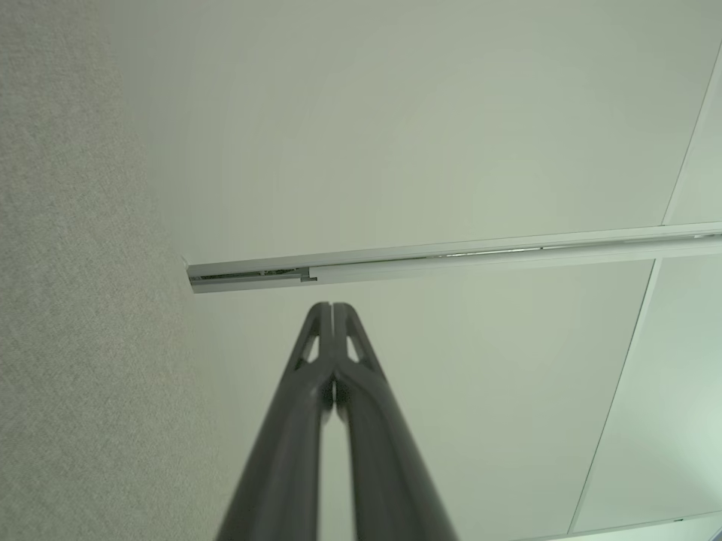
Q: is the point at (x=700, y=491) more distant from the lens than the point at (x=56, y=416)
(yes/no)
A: yes
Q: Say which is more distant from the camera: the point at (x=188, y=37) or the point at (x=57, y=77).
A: point at (x=188, y=37)
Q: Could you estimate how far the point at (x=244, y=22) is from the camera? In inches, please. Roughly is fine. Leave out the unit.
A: 23
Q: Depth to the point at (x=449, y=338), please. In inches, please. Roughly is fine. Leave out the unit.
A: 35
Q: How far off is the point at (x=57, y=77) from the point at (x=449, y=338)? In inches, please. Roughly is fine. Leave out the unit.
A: 33
